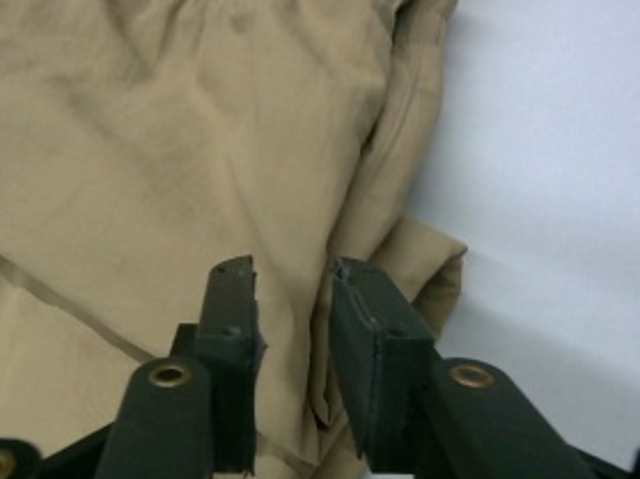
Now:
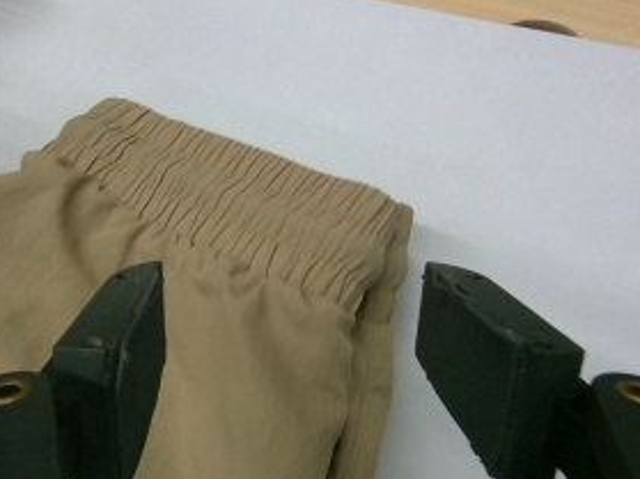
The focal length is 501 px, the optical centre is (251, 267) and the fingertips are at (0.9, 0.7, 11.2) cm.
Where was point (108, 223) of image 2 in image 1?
[152, 3]
